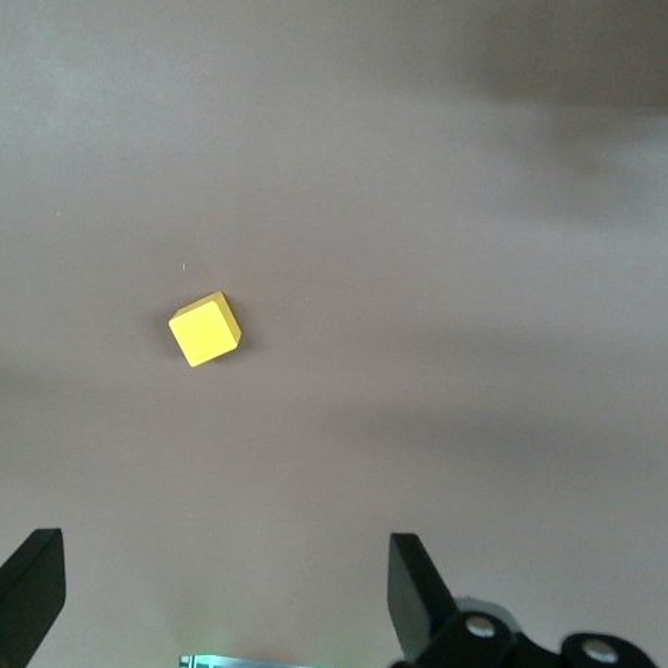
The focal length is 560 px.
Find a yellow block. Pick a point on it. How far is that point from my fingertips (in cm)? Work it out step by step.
Where the fingertips would meet: at (231, 547), depth ≈ 16.4 cm
Yellow block: at (205, 329), depth ≈ 51.0 cm
Ahead = object depth - fingertip depth = 51.0 - 16.4 = 34.6 cm
Right of the fingertips ≈ -4.7 cm
Down from the fingertips ≈ -7.4 cm
Straight-line distance = sqrt(ahead^2 + right^2 + down^2) = sqrt(34.6^2 + (-4.7)^2 + (-7.4)^2) = 35.7 cm
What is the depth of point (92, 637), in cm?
67.4
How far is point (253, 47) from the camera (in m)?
0.494
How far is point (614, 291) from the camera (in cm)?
53.8
